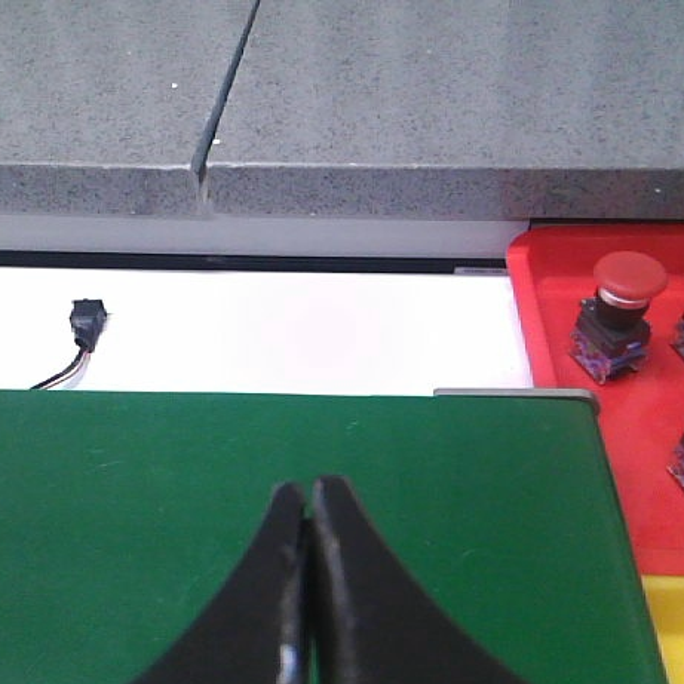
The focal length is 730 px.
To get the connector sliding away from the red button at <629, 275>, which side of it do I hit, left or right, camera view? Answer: right
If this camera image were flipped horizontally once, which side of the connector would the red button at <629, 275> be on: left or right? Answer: left
